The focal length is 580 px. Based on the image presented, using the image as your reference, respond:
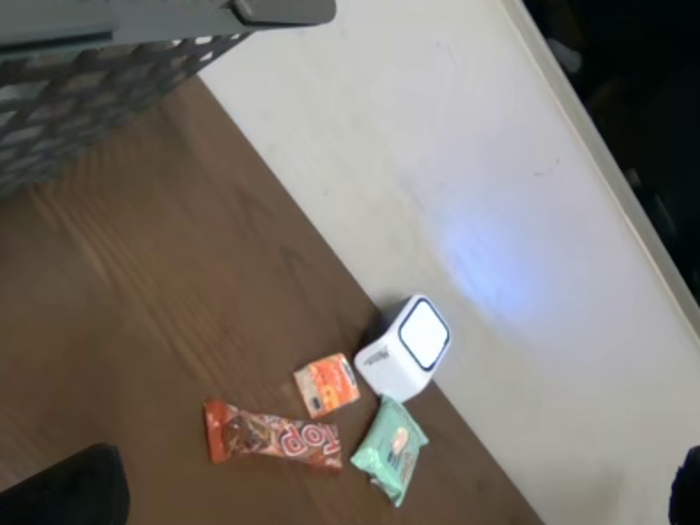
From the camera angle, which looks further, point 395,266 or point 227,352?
point 395,266

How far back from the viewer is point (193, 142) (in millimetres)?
669

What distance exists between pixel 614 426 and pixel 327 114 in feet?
2.025

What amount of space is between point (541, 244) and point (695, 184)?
0.709 feet

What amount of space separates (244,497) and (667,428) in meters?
0.654

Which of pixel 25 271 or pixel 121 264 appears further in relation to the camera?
pixel 121 264

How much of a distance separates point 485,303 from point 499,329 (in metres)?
0.047

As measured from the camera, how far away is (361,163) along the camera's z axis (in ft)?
2.483

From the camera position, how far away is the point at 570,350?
2.618 ft

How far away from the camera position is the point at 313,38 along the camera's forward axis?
70.9 cm

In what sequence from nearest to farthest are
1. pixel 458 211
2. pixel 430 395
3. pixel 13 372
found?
pixel 13 372, pixel 458 211, pixel 430 395

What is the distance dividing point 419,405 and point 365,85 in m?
0.432

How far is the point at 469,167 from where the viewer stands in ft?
2.389

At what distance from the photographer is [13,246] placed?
430 mm

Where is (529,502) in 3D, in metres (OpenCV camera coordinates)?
(0.298, 0.398, 0.918)

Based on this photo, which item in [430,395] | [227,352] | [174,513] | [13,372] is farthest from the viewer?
[430,395]

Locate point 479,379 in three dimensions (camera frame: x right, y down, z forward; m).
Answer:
(0.196, 0.175, 0.847)

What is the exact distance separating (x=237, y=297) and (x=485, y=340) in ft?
1.276

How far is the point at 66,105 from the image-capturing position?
0.894 feet

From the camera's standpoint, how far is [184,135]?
26.17 inches

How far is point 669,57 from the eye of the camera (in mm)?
674

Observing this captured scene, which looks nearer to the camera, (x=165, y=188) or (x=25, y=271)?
(x=25, y=271)

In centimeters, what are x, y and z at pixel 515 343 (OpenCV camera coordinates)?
(24.0, 11.8, 81.2)
